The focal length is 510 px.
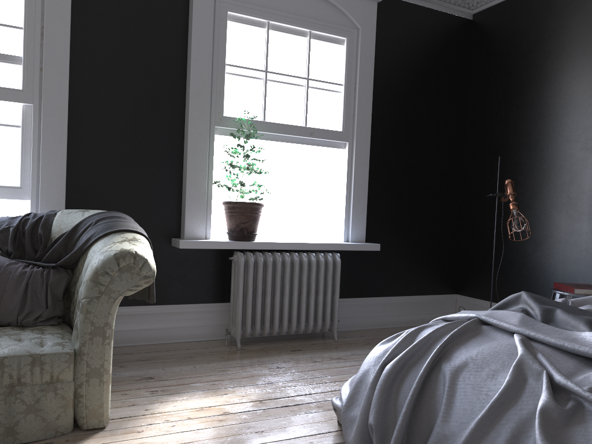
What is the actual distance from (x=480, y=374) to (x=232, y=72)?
134 inches

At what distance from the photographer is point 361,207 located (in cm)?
514

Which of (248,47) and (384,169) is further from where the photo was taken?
(384,169)

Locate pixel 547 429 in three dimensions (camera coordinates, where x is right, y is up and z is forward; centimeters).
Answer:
(82, -65, 168)

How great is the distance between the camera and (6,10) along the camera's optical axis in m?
3.76

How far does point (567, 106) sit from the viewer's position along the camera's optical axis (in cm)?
473

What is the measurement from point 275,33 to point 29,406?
363 centimetres

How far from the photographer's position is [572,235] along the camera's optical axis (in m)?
4.65

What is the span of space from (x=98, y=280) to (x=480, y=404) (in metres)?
1.90

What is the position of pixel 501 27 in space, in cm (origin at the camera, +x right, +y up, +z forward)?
(219, 218, 545)

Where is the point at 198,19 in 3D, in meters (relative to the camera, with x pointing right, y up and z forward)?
(-0.83, 1.79, 4.32)

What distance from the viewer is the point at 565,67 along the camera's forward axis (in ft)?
15.6

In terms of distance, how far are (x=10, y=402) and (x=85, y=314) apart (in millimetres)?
526

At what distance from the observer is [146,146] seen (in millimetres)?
4324

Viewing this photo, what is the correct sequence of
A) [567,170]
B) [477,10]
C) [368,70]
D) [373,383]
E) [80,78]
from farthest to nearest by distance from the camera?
1. [477,10]
2. [368,70]
3. [567,170]
4. [80,78]
5. [373,383]

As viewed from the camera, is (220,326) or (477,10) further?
(477,10)

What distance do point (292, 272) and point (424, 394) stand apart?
254cm

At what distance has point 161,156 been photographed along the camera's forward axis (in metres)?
4.38

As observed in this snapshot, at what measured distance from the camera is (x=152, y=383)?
3.42 meters

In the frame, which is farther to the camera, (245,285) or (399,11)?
(399,11)

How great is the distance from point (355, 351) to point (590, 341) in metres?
2.50

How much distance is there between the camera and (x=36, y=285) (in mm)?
3034

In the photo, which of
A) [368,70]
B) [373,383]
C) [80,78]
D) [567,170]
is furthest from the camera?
[368,70]
